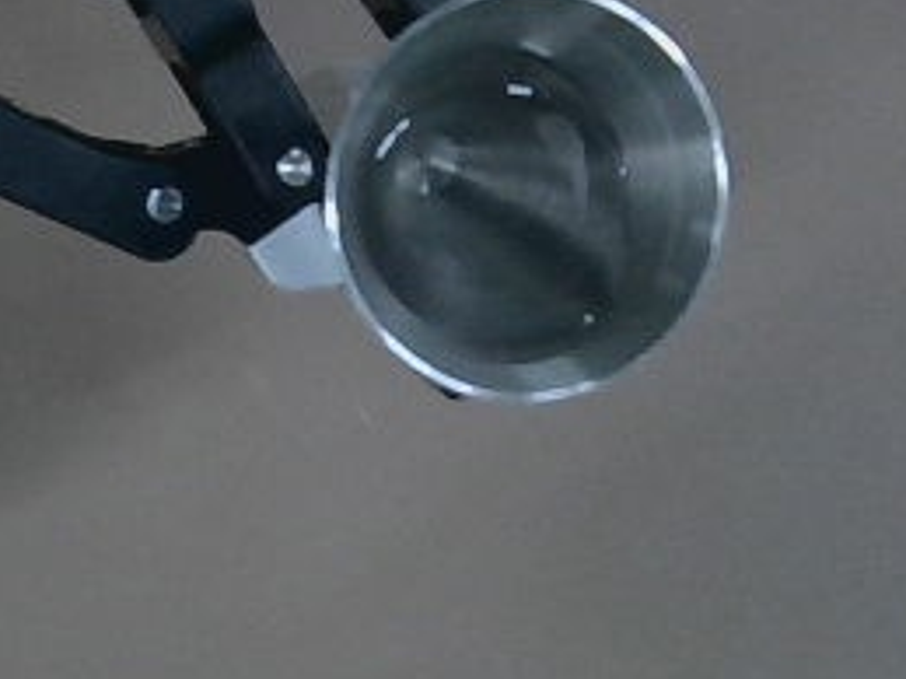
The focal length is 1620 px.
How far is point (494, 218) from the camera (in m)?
0.21
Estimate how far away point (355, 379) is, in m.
0.37
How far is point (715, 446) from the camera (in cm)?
36.2
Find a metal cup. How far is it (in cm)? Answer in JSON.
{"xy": [533, 169], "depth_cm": 20.7}
